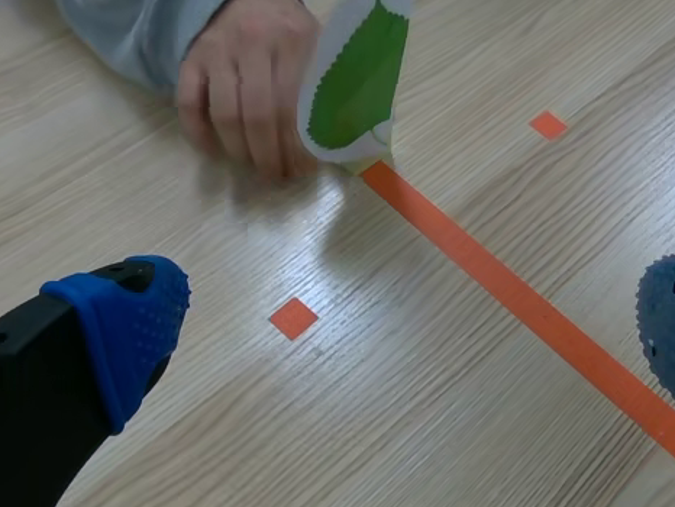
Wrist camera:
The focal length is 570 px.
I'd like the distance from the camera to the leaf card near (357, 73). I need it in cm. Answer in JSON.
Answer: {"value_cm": 28.7}
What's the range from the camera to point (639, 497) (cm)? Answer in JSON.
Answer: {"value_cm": 25.5}
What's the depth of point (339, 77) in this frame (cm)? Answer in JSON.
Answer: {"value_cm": 28.2}
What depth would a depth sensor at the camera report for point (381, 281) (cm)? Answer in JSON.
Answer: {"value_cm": 32.4}
